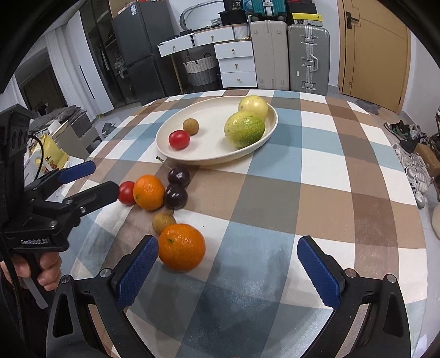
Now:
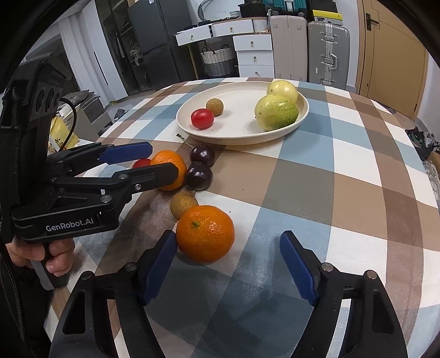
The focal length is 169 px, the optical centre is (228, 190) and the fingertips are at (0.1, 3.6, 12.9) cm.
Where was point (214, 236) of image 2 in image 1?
[186, 250]
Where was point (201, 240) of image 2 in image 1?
[176, 253]
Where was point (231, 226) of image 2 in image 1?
[202, 240]
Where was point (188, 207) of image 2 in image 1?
[166, 225]
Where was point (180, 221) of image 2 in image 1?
[160, 238]
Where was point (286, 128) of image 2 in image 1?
[256, 144]
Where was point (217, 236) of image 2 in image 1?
[189, 249]
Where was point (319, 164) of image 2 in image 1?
[286, 176]
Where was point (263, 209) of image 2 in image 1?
[232, 223]
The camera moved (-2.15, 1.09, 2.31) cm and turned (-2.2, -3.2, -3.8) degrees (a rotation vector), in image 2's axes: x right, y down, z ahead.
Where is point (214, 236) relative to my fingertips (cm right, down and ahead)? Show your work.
Same point in image 1: (186, 250)
Lens distortion: too large to triangulate
Estimated depth: about 11.6 cm
Right of the camera = (x - centre x) * depth / focal length = (214 - 228) * 11.6 / 169 = -1.0 cm
Down from the camera = (y - centre y) * depth / focal length = (236 - 190) * 11.6 / 169 = 3.2 cm
From the fingertips = (right, down, depth) - fingertips = (-1.0, 3.2, 11.6) - (0.1, 3.6, 12.9) = (-1.1, -0.4, -1.3) cm
Between the fingers? yes
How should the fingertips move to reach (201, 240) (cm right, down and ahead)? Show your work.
Same point in image 1: (176, 253)
Lens distortion: too large to triangulate
Estimated depth: about 11.4 cm
Right of the camera = (x - centre x) * depth / focal length = (201 - 228) * 11.4 / 169 = -1.8 cm
Down from the camera = (y - centre y) * depth / focal length = (240 - 190) * 11.4 / 169 = 3.4 cm
From the fingertips = (right, down, depth) - fingertips = (-1.8, 3.4, 11.4) - (0.1, 3.6, 12.9) = (-1.9, -0.2, -1.5) cm
Between the fingers? yes
